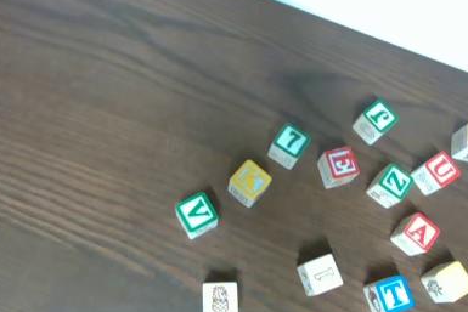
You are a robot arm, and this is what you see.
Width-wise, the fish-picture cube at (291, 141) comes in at 30 mm.
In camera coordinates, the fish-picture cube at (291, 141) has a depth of 394 mm.
